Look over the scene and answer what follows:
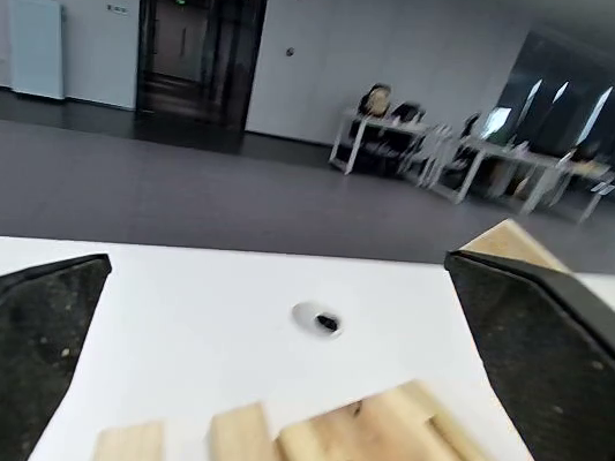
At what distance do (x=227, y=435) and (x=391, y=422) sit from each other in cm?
12.9

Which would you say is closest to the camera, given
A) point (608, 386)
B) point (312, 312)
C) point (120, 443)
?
point (608, 386)

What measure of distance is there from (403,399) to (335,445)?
8.5cm

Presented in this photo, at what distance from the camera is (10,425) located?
0.204 feet

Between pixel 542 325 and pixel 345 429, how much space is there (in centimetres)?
22.7

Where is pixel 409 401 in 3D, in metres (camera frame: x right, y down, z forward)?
(0.087, 0.147, 0.292)

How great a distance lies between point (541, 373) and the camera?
0.221 feet

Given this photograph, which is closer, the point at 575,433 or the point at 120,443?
the point at 575,433

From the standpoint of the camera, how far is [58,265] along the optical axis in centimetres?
8.0

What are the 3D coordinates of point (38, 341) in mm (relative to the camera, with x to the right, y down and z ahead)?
(-56, 23, 71)

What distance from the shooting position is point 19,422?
0.064 m

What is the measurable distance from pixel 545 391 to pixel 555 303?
1.7 cm

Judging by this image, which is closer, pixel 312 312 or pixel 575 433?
pixel 575 433

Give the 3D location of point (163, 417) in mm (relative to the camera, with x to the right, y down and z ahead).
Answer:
(-104, 136, 243)

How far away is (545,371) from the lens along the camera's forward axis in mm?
67

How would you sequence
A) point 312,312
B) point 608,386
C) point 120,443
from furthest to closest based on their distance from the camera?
point 312,312
point 120,443
point 608,386

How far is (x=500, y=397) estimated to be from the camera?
79mm

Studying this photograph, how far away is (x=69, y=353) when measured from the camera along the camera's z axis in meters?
0.080

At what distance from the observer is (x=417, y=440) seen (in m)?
0.261

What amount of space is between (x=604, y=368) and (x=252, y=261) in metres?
0.464

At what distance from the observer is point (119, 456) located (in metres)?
0.198

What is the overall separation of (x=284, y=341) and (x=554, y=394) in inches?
12.69
